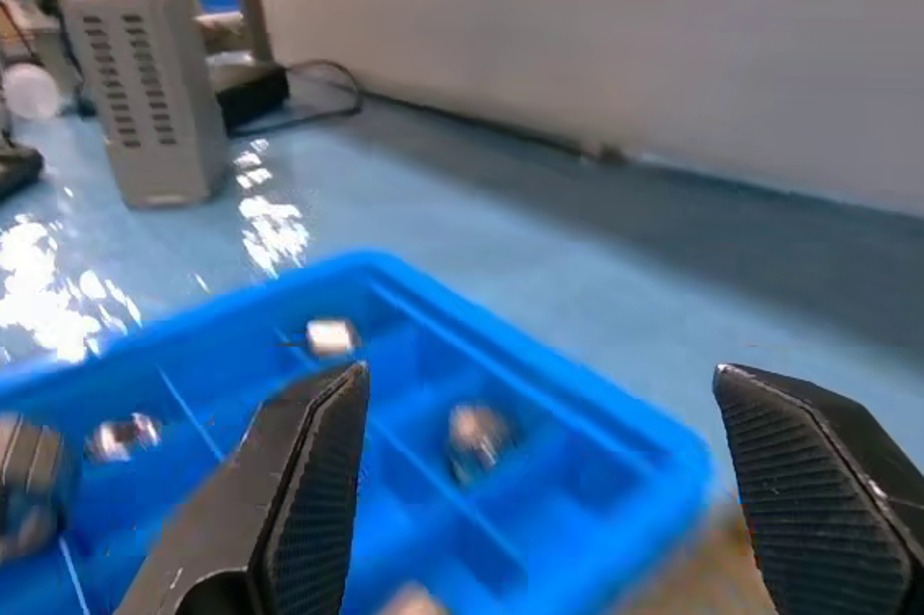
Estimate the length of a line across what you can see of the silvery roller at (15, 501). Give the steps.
True size ≈ 4.2 cm
Endpoints: (15, 414), (15, 556)
Size in the image = 556 − 414 = 142 px
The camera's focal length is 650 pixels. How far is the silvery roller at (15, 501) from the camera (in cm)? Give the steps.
Depth = focal length × true size / size in the image = 650 × 4.2 / 142 = 19.2 cm
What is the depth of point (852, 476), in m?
0.070
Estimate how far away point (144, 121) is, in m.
0.570
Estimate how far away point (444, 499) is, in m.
0.236
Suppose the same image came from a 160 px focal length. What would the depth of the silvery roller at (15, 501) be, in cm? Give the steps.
Depth = focal length × true size / size in the image = 160 × 4.2 / 142 = 4.7 cm
